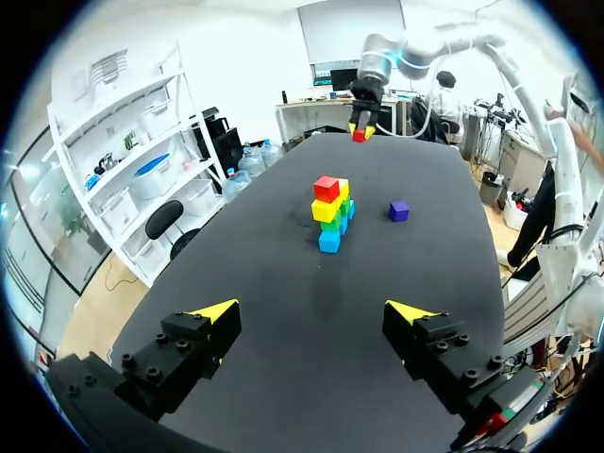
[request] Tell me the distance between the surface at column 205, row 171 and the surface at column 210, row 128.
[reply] Approx. 459 millimetres
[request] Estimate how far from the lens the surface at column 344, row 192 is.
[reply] Approx. 353 millimetres
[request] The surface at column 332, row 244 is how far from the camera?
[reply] Approx. 342 millimetres
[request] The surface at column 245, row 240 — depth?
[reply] Approx. 419 millimetres
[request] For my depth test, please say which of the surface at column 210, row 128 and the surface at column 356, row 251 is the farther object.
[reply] The surface at column 210, row 128
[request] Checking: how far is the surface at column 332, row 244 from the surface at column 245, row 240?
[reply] Approx. 196 millimetres
